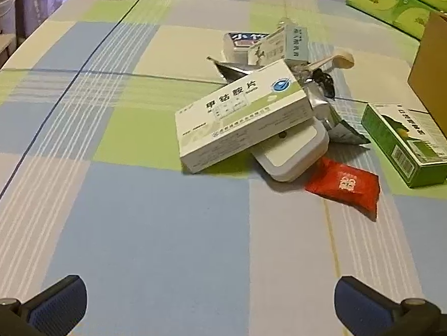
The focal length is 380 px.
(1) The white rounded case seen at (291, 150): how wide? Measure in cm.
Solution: 3.8
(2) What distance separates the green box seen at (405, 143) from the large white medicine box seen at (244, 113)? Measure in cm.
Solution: 18.2
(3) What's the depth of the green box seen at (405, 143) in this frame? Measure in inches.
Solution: 14.4
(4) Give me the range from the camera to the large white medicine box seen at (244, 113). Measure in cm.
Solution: 32.7
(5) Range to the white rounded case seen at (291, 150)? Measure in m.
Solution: 0.329
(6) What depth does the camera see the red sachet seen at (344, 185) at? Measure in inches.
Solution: 13.0
